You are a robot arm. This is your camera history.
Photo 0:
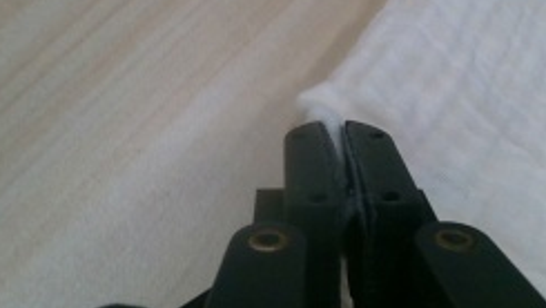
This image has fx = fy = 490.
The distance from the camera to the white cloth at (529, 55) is 13.9 centimetres.
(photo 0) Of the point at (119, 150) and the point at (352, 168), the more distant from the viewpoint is the point at (119, 150).
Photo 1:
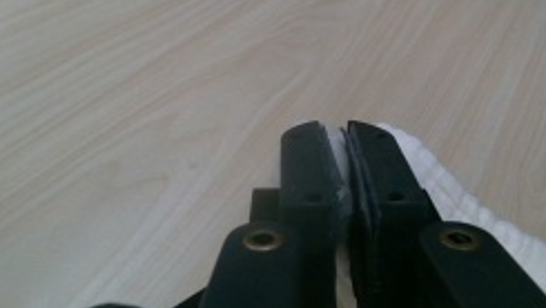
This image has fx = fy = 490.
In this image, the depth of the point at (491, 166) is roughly 29.2 centimetres.
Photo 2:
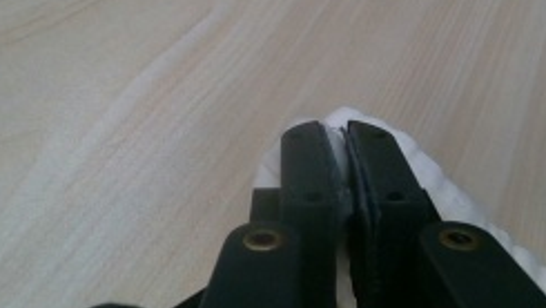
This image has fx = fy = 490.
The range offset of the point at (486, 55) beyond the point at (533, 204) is 3.0 centimetres.
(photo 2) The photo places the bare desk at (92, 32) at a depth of 14.8 centimetres.
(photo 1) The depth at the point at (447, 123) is 30.1 centimetres.
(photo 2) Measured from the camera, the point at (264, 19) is 17.4 centimetres away.
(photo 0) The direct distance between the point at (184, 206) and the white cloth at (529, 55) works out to 10.8 centimetres.
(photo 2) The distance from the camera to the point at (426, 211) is 6.5 centimetres.
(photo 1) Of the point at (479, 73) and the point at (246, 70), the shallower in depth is the point at (246, 70).
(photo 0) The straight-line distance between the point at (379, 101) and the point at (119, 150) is 6.2 centimetres.
